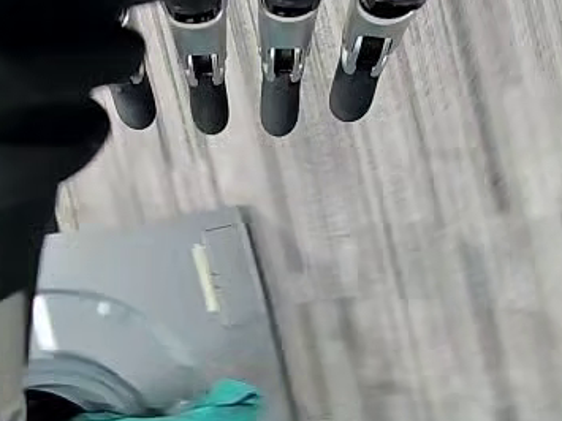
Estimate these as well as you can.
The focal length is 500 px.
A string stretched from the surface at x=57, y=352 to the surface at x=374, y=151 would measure forty-four centimetres.
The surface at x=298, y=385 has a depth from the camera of seventy-six centimetres.
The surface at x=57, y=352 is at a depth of forty-eight centimetres.
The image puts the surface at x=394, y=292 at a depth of sixty-six centimetres.
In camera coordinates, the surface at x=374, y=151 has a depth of sixty-six centimetres.
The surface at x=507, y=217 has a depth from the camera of fifty-nine centimetres.
